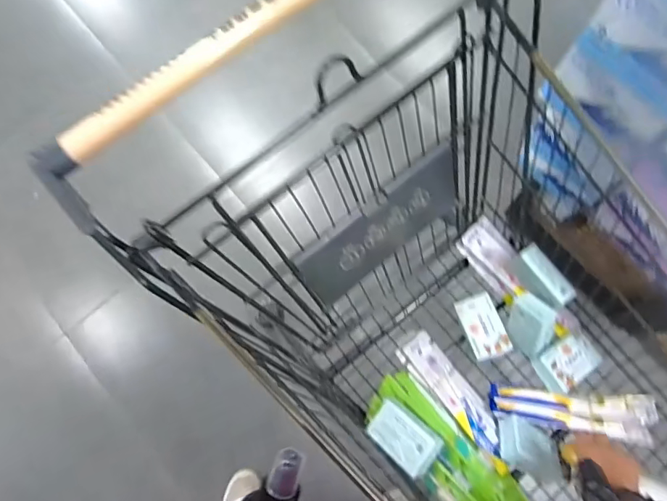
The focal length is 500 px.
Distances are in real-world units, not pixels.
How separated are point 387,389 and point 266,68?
1266mm

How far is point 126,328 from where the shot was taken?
1346 millimetres

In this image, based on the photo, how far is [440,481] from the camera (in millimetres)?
710

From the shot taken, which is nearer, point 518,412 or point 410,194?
point 410,194

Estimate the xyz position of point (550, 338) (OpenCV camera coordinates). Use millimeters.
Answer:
(332, 135, 756)

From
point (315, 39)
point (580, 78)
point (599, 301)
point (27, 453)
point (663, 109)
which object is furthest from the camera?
point (315, 39)

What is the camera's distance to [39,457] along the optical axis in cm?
127.8

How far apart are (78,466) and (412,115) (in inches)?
47.39

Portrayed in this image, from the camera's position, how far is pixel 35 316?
4.523 feet

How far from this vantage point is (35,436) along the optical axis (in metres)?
1.297

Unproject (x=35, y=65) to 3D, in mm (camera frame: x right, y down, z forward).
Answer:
(-862, -535, 1502)

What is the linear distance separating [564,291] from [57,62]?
4.930ft

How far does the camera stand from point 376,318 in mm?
886

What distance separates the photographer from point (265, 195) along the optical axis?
20.22 inches

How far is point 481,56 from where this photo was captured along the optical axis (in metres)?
0.584

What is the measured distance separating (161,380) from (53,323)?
34.0cm

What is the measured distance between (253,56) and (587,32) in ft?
4.163

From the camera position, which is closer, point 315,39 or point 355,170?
point 355,170

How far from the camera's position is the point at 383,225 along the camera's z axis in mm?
676

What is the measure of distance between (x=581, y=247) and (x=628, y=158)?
50.5 centimetres

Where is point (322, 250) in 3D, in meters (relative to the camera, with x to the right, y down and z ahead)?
(-0.013, 0.000, 0.636)

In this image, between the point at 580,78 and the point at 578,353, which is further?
the point at 578,353

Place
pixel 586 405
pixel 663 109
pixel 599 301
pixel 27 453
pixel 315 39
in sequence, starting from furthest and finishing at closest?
pixel 315 39 → pixel 27 453 → pixel 599 301 → pixel 586 405 → pixel 663 109
